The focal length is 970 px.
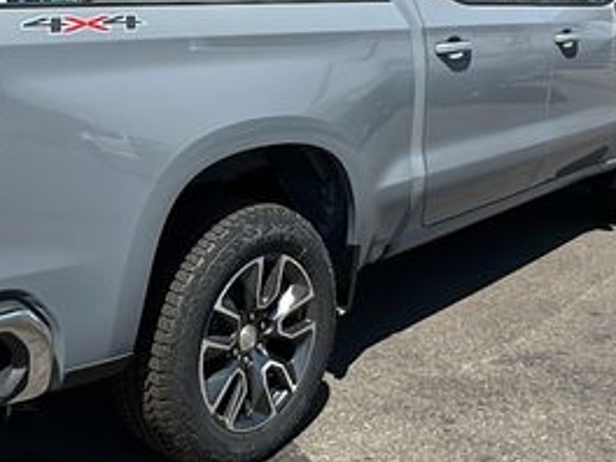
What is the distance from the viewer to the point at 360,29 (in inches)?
131

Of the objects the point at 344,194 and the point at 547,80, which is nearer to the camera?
the point at 344,194

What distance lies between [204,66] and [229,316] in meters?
0.79

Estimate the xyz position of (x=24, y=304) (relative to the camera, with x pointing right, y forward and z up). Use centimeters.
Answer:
(-71, 240, -19)

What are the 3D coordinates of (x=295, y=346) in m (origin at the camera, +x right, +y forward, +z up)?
(-0.05, 3.32, -0.39)

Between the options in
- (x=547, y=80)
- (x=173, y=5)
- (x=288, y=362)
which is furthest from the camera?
(x=547, y=80)

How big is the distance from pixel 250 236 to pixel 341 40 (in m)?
0.76

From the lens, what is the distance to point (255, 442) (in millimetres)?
3143

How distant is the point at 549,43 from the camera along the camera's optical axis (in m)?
4.48

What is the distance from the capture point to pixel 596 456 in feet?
10.9

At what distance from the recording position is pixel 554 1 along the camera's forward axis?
15.3 ft

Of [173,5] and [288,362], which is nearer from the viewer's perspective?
[173,5]

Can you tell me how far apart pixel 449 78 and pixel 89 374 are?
1890mm

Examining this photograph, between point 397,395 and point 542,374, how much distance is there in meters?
0.60

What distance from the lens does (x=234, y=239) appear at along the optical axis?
292 centimetres

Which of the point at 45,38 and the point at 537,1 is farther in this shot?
the point at 537,1

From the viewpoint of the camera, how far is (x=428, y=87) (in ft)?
12.0

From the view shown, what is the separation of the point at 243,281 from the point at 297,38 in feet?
2.58

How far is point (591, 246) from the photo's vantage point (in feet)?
18.7

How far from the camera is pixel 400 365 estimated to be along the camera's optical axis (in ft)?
13.1

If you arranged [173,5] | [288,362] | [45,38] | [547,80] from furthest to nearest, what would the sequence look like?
[547,80] > [288,362] > [173,5] > [45,38]

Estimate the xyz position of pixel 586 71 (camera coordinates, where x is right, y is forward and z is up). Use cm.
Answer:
(134, 487, 78)
